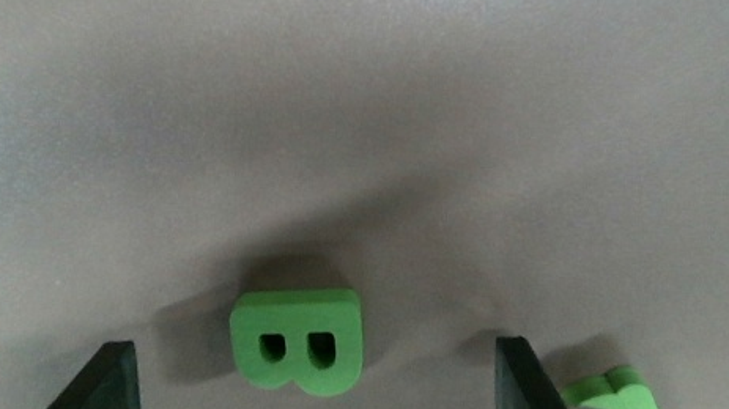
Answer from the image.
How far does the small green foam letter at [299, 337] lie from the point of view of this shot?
That's 14 cm.
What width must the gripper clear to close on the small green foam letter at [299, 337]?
I'd put it at 3 cm.
